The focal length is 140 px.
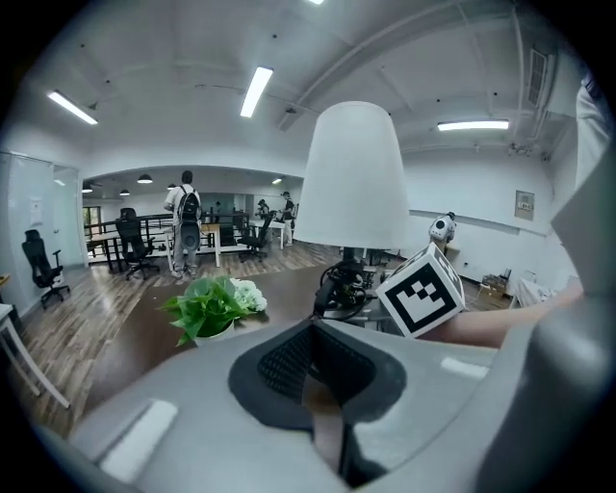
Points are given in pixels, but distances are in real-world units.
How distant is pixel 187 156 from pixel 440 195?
5.82 meters

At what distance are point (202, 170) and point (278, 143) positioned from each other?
2.33 m

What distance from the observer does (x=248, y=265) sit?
8.686ft

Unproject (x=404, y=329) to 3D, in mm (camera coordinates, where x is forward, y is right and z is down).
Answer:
(115, 93, 80)

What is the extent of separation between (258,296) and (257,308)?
4.0 centimetres

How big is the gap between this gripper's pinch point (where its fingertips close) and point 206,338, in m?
0.26

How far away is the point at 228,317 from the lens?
0.24 m

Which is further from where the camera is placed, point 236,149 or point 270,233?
point 270,233

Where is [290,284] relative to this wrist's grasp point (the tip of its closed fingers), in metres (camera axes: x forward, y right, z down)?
(0.542, -0.096, 0.117)

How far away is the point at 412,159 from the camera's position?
9.402 feet

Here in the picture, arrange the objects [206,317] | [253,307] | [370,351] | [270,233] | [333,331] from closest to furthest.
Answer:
[370,351], [333,331], [206,317], [253,307], [270,233]

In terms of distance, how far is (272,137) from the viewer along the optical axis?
315.4 cm

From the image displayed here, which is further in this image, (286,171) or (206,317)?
(286,171)

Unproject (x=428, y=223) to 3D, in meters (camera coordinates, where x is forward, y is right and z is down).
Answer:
(2.810, 2.788, -0.556)

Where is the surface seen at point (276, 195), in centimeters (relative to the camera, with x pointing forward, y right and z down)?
(468.6, -110.0, -174.9)

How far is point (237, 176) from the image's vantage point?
395.5 centimetres

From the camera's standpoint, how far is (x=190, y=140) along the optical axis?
2.29m

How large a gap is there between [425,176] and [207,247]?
215.03 inches

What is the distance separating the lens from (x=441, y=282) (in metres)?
0.10

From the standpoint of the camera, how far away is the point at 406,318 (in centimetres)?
11.5

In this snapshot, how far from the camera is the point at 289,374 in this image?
0.07 meters

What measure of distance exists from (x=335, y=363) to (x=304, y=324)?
0.109 ft

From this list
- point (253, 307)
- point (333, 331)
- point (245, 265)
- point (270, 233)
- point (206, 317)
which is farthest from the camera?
point (270, 233)

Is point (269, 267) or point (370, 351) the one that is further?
point (269, 267)

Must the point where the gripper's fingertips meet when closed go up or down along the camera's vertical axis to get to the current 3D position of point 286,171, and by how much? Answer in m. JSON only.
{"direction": "up", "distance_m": 2.136}

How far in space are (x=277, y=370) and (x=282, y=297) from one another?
0.50 m

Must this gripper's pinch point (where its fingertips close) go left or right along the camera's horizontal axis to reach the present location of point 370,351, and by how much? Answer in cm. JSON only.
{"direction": "right", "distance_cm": 2.3}
